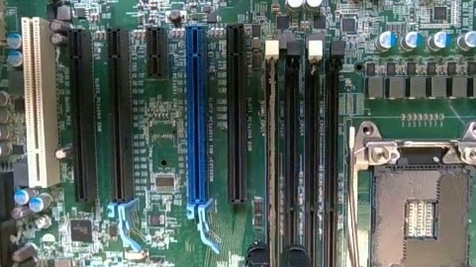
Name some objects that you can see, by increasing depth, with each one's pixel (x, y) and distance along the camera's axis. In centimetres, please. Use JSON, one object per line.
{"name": "black expansion slot", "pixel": [293, 56], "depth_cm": 18.5}
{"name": "silver capacitor", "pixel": [438, 42], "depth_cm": 18.9}
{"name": "black memory slot", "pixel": [236, 34], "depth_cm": 19.4}
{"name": "white expansion slot", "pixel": [41, 103], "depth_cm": 19.4}
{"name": "silver capacitor", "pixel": [56, 26], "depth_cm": 19.5}
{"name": "black expansion slot", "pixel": [156, 37], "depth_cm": 19.6}
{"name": "blue expansion slot", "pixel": [199, 202], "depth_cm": 19.9}
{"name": "black memory slot", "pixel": [81, 76], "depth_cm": 20.0}
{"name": "black memory slot", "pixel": [122, 162], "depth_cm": 20.3}
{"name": "silver capacitor", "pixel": [27, 251], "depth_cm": 21.0}

